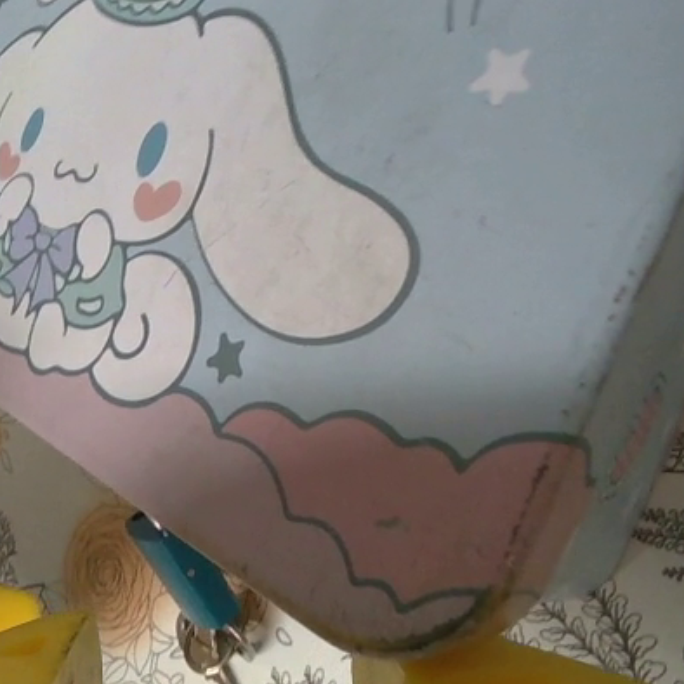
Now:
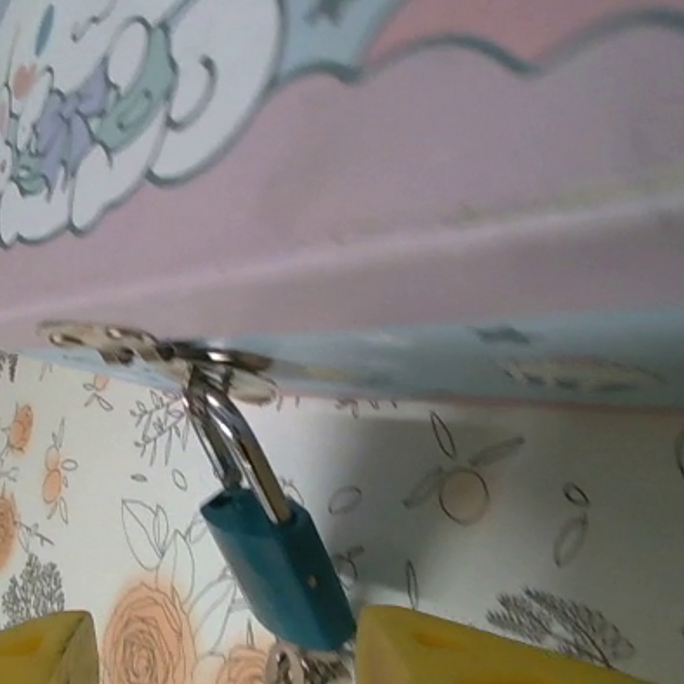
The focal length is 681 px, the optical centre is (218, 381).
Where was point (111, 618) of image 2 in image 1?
[71, 542]
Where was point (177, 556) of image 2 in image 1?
hidden
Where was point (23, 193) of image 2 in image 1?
moved
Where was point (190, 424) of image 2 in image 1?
hidden
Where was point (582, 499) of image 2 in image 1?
hidden
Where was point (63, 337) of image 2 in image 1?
moved
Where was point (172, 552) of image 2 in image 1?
hidden
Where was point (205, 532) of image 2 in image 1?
hidden
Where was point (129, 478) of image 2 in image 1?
hidden
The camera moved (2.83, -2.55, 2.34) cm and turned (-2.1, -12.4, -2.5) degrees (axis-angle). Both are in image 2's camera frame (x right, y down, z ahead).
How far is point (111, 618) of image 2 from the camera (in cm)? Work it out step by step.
Same point in image 1: (71, 542)
Lens distortion: small
With the camera's turn undone = (71, 542) rotated by (2.1, 12.4, 2.5) degrees = (215, 509)
Parallax in y = 509 − 618 = -109 px
Pixels from centre = 509 − 381 = 128 px
Depth = (focal length × move down − pixels from centre × move ahead) ÷ parallax = (681 × (-2.55) − 128 × 2.34) ÷ (-109) = (-1736.55 − 299.52) ÷ (-109) = -2036.07 ÷ (-109) = 18.7 cm
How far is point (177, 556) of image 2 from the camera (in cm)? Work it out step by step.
Same point in image 1: hidden, so can't triangulate
Depth by eye ≈ 17.0 cm
